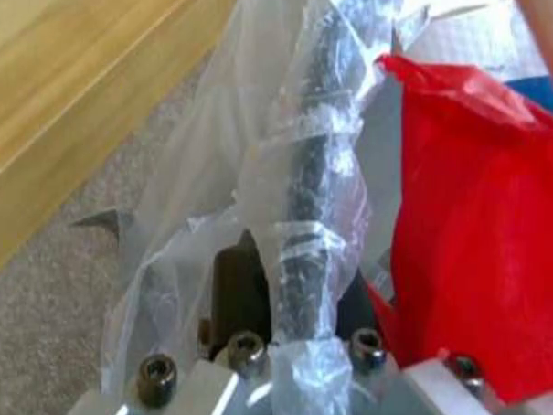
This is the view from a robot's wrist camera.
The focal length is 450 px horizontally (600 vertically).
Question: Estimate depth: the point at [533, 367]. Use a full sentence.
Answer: The point at [533, 367] lies at roughly 12 cm from the camera.

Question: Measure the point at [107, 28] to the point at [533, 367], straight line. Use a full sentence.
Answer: The distance from the point at [107, 28] to the point at [533, 367] is 31 cm.

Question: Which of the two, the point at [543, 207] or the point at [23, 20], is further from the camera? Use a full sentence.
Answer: Of the point at [543, 207] and the point at [23, 20], the one sitting further away is the point at [23, 20].

